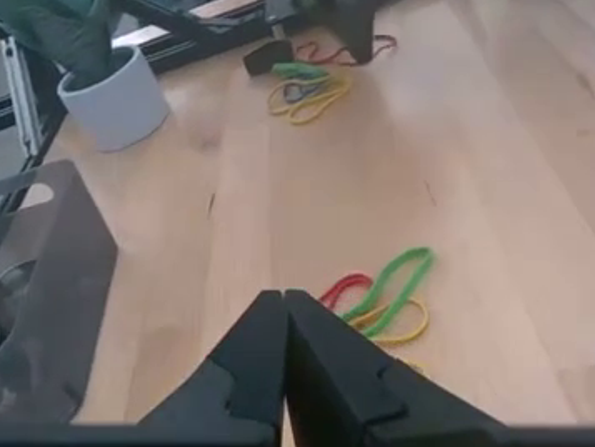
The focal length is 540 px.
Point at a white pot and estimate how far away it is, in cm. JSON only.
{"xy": [120, 107], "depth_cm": 54.5}
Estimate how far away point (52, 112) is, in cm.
70.2
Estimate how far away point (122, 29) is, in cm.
70.6
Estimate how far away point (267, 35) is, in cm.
63.3
